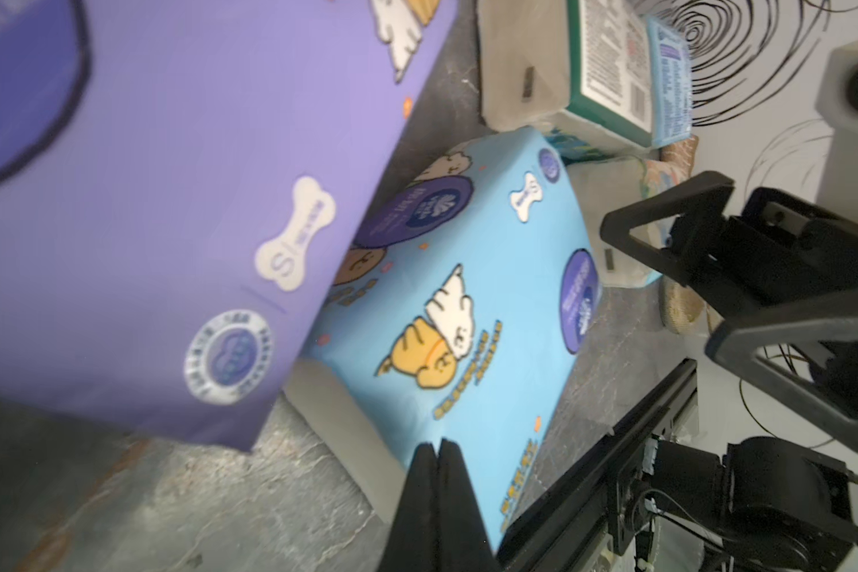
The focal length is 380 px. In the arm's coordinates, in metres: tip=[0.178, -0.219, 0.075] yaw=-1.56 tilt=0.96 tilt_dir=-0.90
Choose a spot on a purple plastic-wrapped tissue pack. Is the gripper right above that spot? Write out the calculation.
Purple plastic-wrapped tissue pack: at (164, 58)
Going straight down, the gripper lands at: (408, 442)
Error right in the picture ≈ -0.057 m
Error up in the picture ≈ 0.077 m
Picture right, in the arm's axes = (cos(yaw), sin(yaw)) = (cos(-1.56), sin(-1.56)) = (0.011, -1.000)
Picture up, in the arm's axes = (-sin(yaw), cos(yaw)) = (1.000, 0.011)
Move = error right · picture right + error up · picture up = -0.057 · (0.011, -1.000) + 0.077 · (1.000, 0.011) = (0.076, 0.058) m
New position = tip + move = (0.178, -0.219) + (0.076, 0.058) = (0.254, -0.161) m
Distance to move = √(0.076² + 0.058²) = 0.096 m
Lined up (within 0.02 m)? 0.096 ≥ 0.02, so no
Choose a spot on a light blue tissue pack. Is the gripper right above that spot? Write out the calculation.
Light blue tissue pack: at (455, 318)
Going straight down, the gripper lands at: (408, 442)
Error right in the picture ≈ 0.017 m
Error up in the picture ≈ 0.030 m
Picture right, in the arm's axes = (cos(yaw), sin(yaw)) = (cos(-1.56), sin(-1.56)) = (0.011, -1.000)
Picture up, in the arm's axes = (-sin(yaw), cos(yaw)) = (1.000, 0.011)
Move = error right · picture right + error up · picture up = 0.017 · (0.011, -1.000) + 0.030 · (1.000, 0.011) = (0.030, -0.017) m
New position = tip + move = (0.178, -0.219) + (0.030, -0.017) = (0.208, -0.236) m
Distance to move = √(0.030² + (-0.017)²) = 0.034 m
Lined up (within 0.02 m)? 0.034 ≥ 0.02, so no
